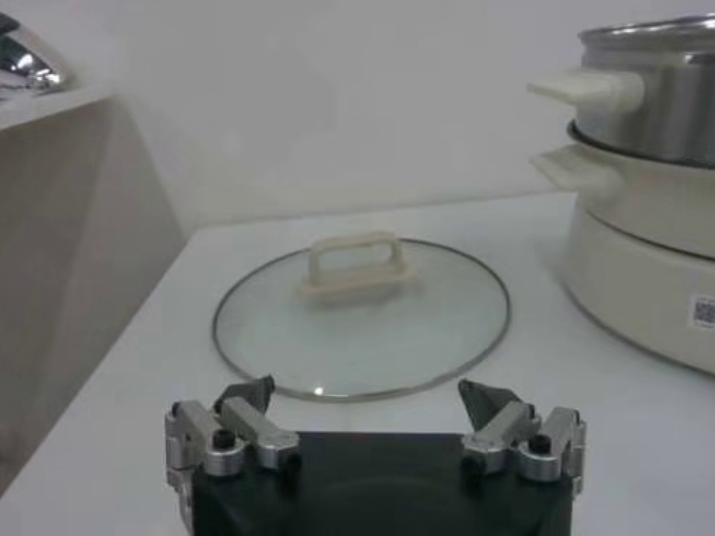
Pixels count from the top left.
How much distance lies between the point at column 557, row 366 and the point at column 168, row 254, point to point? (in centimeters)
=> Best guess: 57.3 cm.
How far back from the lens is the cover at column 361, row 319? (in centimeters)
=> It's roughly 43.6 cm from the lens.
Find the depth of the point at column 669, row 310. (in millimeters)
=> About 327 mm from the camera.
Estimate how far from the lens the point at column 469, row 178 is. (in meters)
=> Estimated at 0.675 m.
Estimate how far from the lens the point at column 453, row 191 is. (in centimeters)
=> Its depth is about 68.2 cm.
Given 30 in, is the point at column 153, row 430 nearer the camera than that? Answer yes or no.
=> yes
